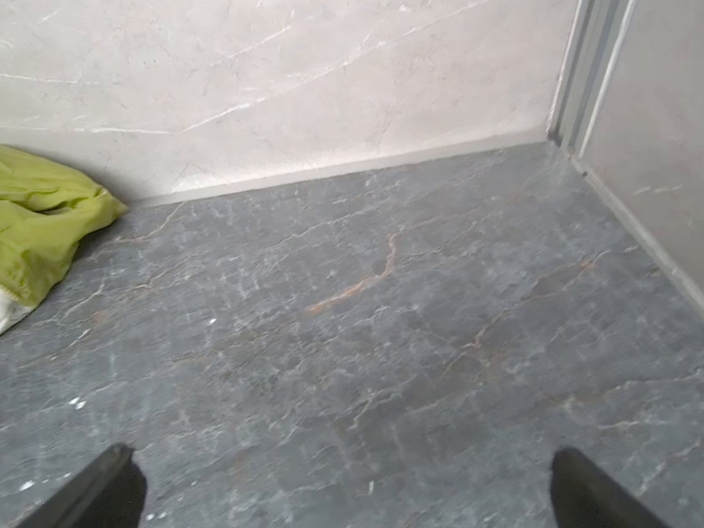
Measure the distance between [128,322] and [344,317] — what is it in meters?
0.185

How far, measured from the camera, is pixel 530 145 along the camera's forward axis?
462mm

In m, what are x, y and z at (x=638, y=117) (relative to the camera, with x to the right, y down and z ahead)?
(0.277, -0.134, 0.402)

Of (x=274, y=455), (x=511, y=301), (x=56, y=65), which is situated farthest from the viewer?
(x=56, y=65)

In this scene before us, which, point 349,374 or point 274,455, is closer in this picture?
point 274,455

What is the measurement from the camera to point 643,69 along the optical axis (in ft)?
1.258

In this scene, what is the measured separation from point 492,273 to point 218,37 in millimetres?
318

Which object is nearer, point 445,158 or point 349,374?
point 349,374

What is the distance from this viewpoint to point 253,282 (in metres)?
0.377

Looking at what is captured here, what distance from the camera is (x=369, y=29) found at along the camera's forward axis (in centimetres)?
38.5

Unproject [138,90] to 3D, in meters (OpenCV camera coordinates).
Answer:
(-0.212, -0.161, 0.398)

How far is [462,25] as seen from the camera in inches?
15.54

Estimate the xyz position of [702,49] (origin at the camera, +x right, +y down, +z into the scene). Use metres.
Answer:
(0.280, -0.161, 0.328)

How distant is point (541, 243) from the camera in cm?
37.5

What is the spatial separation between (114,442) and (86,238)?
0.224 metres

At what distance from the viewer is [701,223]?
1.191 ft

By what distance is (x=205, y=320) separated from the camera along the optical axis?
356 mm

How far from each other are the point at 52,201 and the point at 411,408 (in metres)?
0.364

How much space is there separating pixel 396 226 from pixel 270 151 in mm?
172

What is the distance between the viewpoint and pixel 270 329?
344 millimetres

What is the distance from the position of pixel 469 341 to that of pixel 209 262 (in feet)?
0.796

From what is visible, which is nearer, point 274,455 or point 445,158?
point 274,455

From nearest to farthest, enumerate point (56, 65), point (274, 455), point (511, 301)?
point (274, 455)
point (511, 301)
point (56, 65)
